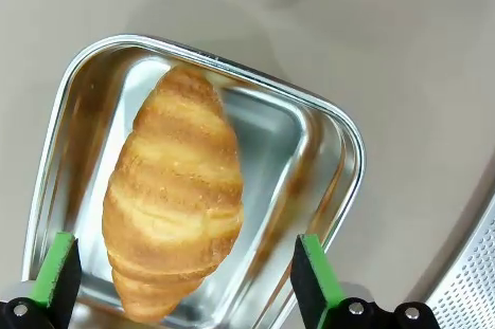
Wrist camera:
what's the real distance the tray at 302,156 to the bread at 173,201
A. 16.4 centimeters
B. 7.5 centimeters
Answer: B
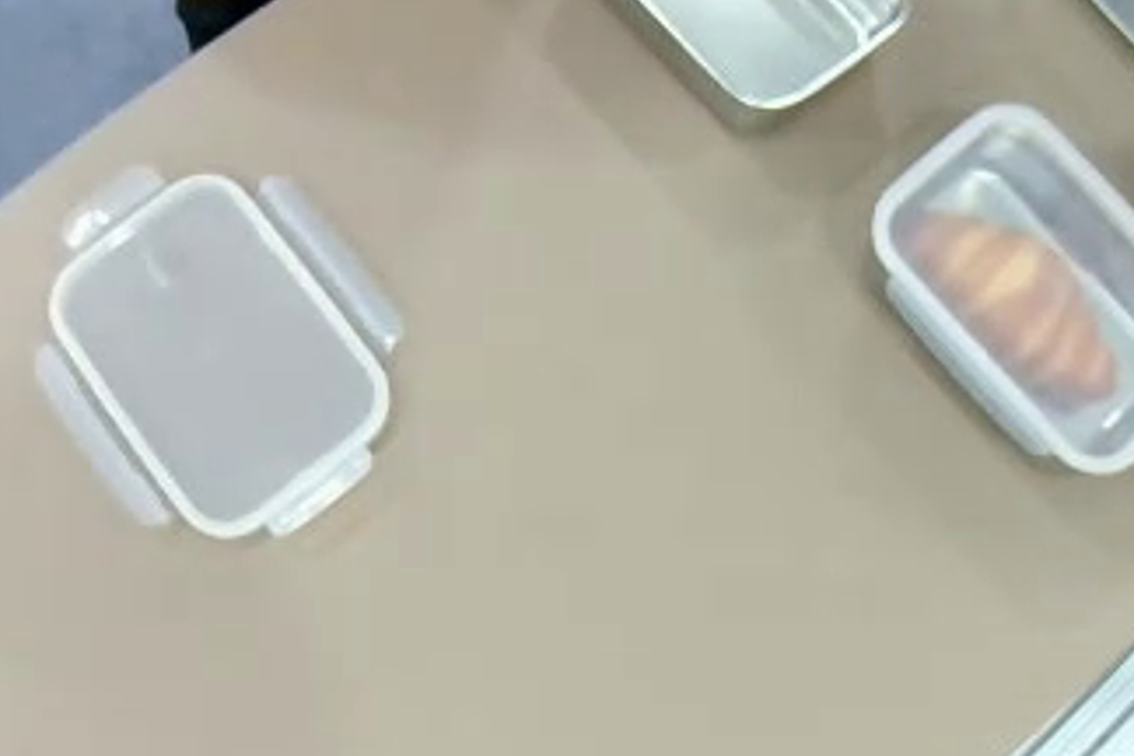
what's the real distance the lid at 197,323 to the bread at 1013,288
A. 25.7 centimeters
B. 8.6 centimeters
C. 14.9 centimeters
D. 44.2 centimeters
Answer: D
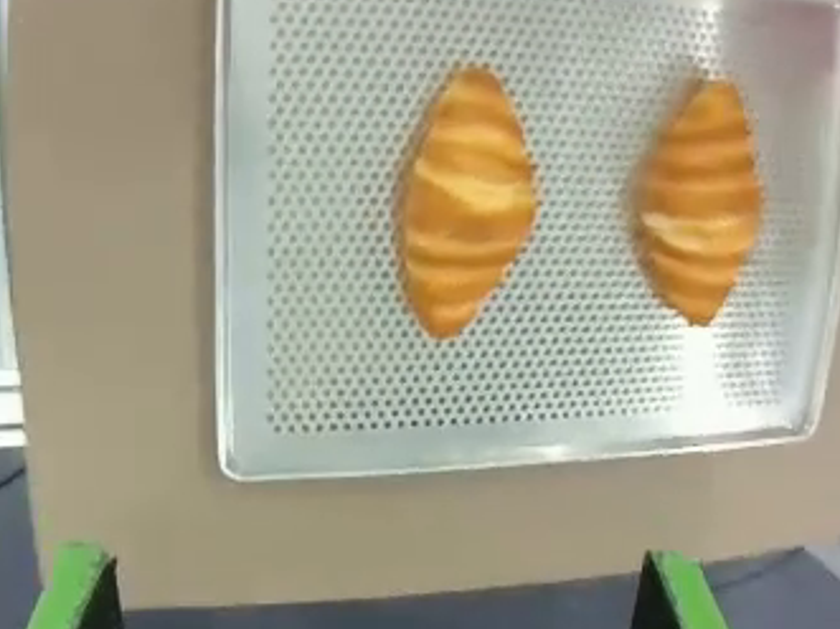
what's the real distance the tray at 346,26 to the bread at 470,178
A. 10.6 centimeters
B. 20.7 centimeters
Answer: A
